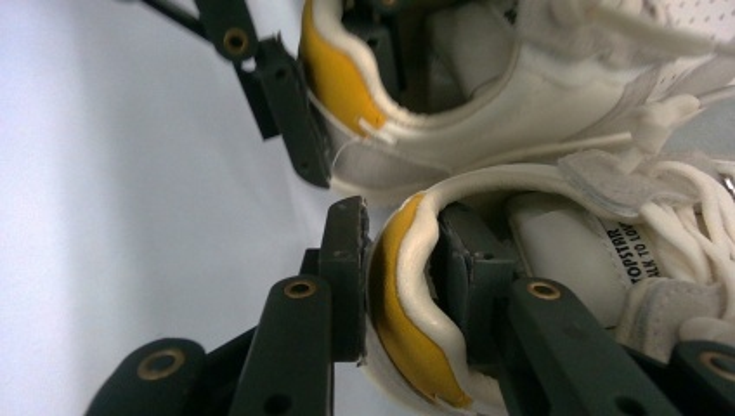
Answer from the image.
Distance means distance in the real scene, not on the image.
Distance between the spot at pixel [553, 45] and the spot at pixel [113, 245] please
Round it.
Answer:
17cm
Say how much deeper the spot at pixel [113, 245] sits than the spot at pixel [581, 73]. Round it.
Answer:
6cm
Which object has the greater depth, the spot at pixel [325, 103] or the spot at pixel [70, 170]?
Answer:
the spot at pixel [70, 170]
